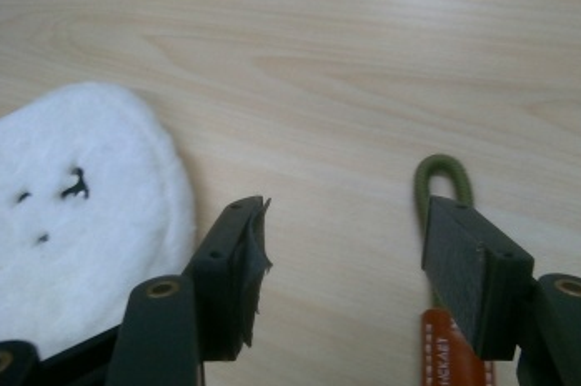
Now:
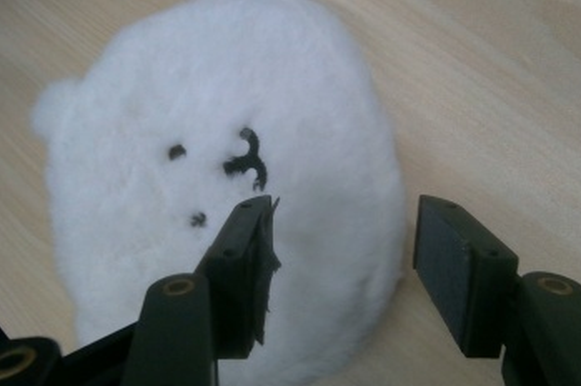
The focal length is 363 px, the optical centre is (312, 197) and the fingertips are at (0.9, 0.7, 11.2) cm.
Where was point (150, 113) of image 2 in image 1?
[1, 175]
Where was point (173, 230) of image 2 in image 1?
[22, 251]
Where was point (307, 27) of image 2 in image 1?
[104, 96]
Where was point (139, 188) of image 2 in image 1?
out of view
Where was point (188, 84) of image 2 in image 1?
[29, 149]
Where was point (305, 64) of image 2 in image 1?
[106, 115]
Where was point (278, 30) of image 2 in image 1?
[86, 102]
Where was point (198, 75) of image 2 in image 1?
[36, 142]
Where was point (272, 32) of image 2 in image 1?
[82, 104]
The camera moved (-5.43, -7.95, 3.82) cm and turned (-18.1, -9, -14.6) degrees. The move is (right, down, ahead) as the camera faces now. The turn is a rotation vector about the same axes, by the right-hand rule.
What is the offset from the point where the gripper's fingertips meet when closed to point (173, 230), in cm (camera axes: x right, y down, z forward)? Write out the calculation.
In image 1: (22, 251)
Lens distortion: small
Without the rotation = (22, 251) rotated by (18.1, 9, 14.6) degrees = (108, 74)
Disparity in y = 74 - 230 = -156 px
Pixels from centre = 74 - 197 = -123 px
Depth = (focal length * move down - pixels from centre * move ahead) / disparity = (363 * (-7.95) - (-123) * 3.82) / (-156) = (-2885.85 - (-469.86)) / (-156) = -2415.99 / (-156) = 15.5 cm
Right of the camera = (x - centre x) * depth / focal length = (173 - 312) * 15.5 / 363 = -5.9 cm
Down from the camera = (y - centre y) * depth / focal length = (230 - 197) * 15.5 / 363 = 1.4 cm
From the fingertips = (right, down, depth) - fingertips = (-5.9, 1.4, 15.5) - (0.9, 0.7, 11.2) = (-6.8, 0.7, 4.3) cm
Is that point where the fingertips would close? no
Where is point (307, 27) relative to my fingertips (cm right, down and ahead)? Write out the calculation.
In image 1: (104, 96)
Lens distortion: small
Without the rotation = (104, 96) rotated by (18.1, 9, 14.6) degrees = (195, -80)
Disparity in x = 195 - 307 = -112 px
Pixels from centre = 195 - 312 = -117 px
Depth = (focal length * move right - pixels from centre * move ahead) / disparity = (363 * (-5.43) - (-117) * 3.82) / (-112) = (-1971.09 - (-446.94)) / (-112) = -1524.15 / (-112) = 13.6 cm
Right of the camera = (x - centre x) * depth / focal length = (307 - 312) * 13.6 / 363 = -0.2 cm
Down from the camera = (y - centre y) * depth / focal length = (27 - 197) * 13.6 / 363 = -6.4 cm
From the fingertips = (right, down, depth) - fingertips = (-0.2, -6.4, 13.6) - (0.9, 0.7, 11.2) = (-1.1, -7.1, 2.4) cm
Is that point where the fingertips would close? no
